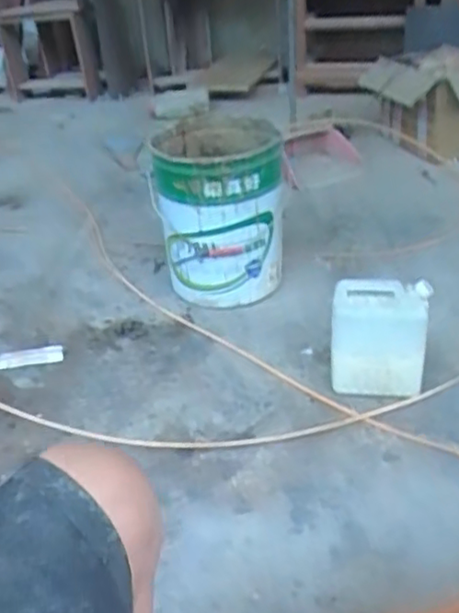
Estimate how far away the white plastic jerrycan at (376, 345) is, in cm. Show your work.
Edges: (382, 279), (382, 395)
True size ≈ 20.6 cm
Apparent size = 395 − 279 = 116 px
Focal length ≈ 650 px
Depth = focal length × true size ÷ apparent size = 650 × 20.6 ÷ 116 = 115.4 cm
